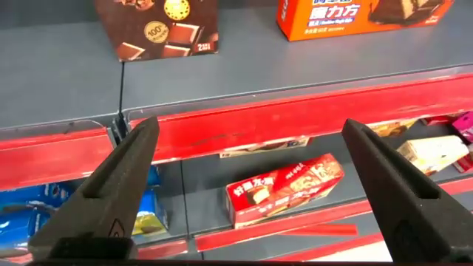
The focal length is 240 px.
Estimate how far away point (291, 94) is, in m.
0.20
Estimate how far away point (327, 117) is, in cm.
21.5
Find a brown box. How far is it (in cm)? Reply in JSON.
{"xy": [158, 29], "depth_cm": 19.8}
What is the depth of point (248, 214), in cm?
46.6
